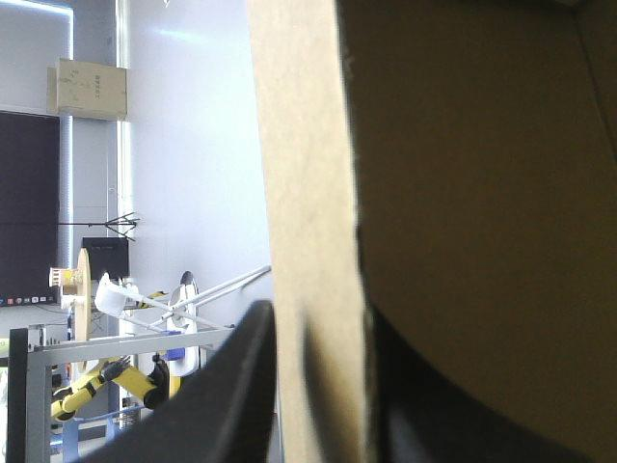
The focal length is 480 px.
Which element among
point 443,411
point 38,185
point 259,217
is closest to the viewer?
point 443,411

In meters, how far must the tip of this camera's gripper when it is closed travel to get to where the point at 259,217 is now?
2.164

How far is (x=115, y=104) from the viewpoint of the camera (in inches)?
173.00

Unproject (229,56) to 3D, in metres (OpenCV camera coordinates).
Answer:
(-0.404, -0.820, 2.590)

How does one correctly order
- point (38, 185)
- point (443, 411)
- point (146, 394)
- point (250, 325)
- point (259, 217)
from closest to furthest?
point (443, 411)
point (250, 325)
point (259, 217)
point (146, 394)
point (38, 185)

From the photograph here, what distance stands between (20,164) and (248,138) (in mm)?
2794

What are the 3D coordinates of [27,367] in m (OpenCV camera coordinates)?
(-0.820, 0.473, 1.427)

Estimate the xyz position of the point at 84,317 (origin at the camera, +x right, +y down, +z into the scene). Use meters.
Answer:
(-1.408, 0.706, 3.077)

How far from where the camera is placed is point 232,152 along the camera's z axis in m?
2.537

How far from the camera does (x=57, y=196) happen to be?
14.054 ft

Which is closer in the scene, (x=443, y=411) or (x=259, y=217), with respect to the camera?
(x=443, y=411)

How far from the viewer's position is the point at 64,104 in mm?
4168

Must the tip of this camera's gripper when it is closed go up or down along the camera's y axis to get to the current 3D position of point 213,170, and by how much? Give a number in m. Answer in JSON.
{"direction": "up", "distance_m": 0.248}

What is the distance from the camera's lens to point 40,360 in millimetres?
1476

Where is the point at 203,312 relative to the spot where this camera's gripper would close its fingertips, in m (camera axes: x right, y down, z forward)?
(-0.604, 0.594, 2.738)

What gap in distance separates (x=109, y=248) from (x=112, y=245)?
3.5cm

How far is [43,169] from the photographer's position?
4236 mm

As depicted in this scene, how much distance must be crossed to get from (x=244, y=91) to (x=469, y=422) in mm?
2467

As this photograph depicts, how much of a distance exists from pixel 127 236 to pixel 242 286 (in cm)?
234.6

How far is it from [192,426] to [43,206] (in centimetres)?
474.4

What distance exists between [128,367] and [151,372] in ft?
0.622

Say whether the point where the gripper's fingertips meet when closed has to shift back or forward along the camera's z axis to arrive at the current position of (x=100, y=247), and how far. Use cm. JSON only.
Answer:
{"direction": "forward", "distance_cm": 412.4}

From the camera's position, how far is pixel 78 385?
9.028ft

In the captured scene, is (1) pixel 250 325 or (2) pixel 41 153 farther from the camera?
(2) pixel 41 153

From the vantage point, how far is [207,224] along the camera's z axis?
9.270 feet

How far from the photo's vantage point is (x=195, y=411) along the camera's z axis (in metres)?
0.072

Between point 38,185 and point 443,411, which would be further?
point 38,185
